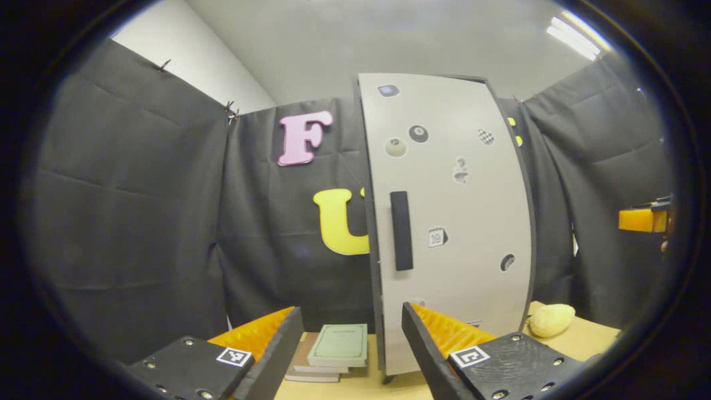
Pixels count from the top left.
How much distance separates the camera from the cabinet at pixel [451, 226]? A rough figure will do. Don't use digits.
thirty-nine centimetres
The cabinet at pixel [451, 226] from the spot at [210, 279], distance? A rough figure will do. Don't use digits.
one hundred five centimetres
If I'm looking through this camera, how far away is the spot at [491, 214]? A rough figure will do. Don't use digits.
thirty-nine centimetres
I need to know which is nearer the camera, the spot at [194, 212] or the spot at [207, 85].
the spot at [194, 212]
